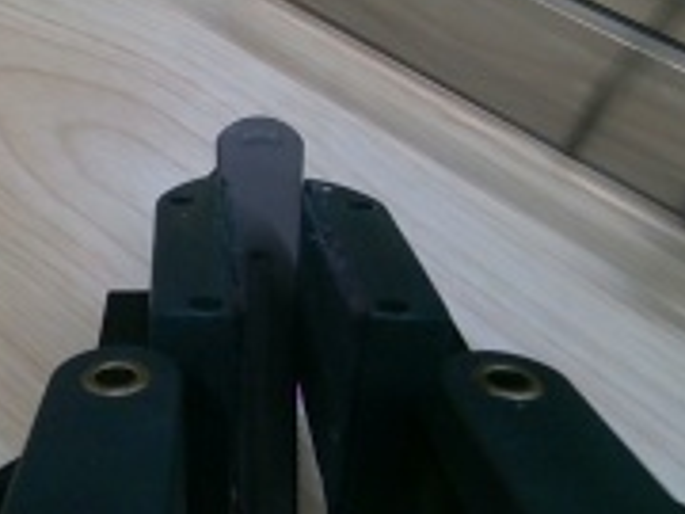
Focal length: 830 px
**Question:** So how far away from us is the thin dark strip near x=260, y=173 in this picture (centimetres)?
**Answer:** 9.1 centimetres

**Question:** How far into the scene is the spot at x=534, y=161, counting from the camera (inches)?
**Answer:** 5.8 inches

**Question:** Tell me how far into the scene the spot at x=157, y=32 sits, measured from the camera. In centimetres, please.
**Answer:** 15.7 centimetres

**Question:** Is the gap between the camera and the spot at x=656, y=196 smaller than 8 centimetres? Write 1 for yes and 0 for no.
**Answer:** 0

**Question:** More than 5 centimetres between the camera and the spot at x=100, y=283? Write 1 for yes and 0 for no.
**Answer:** 1

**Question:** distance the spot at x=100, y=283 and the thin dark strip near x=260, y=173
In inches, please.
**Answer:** 1.9 inches

